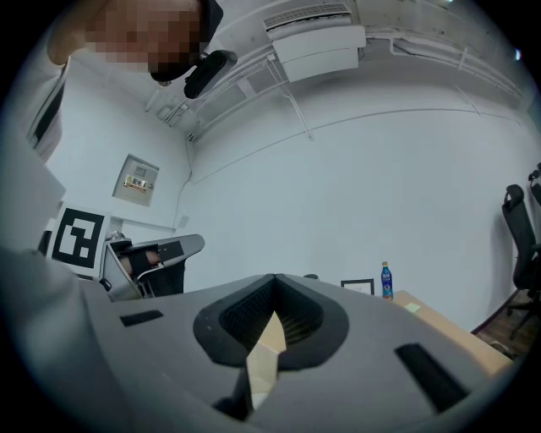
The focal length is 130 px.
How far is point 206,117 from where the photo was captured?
1.655 meters

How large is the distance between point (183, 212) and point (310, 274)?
5.498ft

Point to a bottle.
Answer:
(386, 280)

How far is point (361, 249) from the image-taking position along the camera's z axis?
70.1 cm

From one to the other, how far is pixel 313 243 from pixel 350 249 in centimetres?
24.6

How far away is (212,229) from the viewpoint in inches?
50.15

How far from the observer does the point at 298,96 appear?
122.4cm

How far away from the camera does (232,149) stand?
1.441 metres

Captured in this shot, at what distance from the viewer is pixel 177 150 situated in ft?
5.264

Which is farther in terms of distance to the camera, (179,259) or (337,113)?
(337,113)

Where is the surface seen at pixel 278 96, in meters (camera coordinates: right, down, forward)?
(0.070, -1.568, 1.361)

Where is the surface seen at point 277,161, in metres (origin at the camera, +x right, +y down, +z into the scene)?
(0.040, -0.473, 1.118)

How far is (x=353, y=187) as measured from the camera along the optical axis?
0.803m

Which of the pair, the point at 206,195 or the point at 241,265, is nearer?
the point at 241,265

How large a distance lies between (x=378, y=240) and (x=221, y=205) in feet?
4.523

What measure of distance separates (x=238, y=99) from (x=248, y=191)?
1.619 metres

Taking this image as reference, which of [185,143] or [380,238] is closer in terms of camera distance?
[380,238]

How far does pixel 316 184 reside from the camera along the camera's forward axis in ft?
3.026
